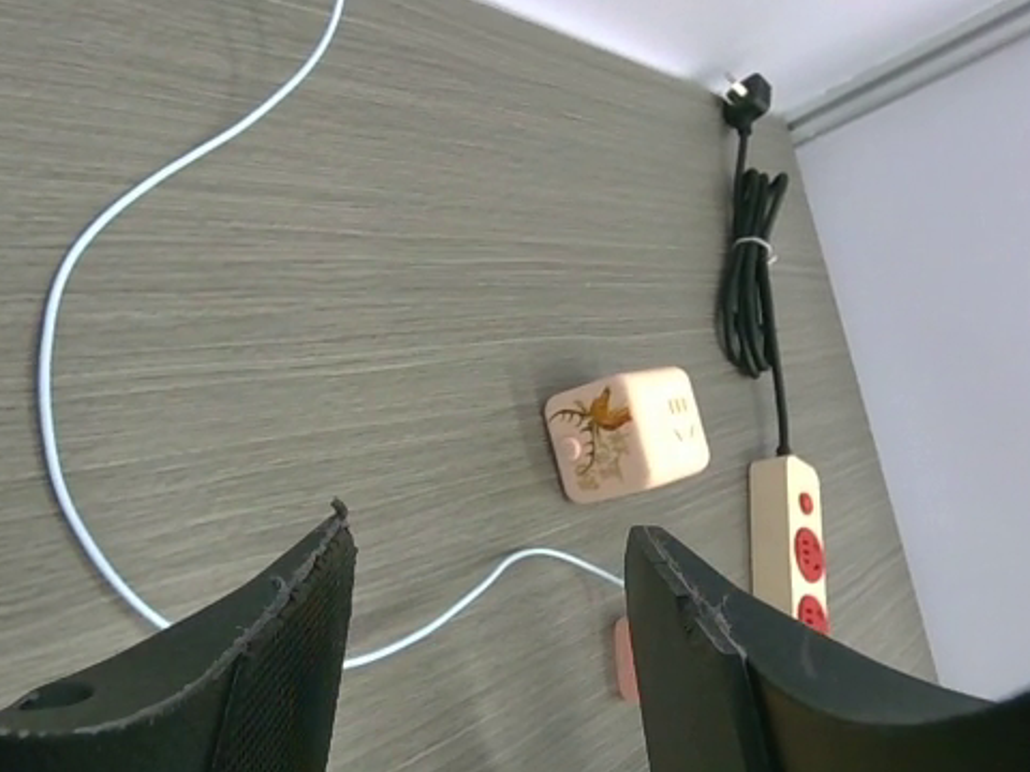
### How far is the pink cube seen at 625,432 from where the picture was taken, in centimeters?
40.0

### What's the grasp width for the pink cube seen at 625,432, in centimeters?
7.6

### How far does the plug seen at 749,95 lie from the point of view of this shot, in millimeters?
663

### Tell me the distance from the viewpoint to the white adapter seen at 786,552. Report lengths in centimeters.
53.6

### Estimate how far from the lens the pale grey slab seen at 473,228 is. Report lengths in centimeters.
43.0

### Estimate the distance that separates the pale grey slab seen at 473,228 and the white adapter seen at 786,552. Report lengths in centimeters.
28.5

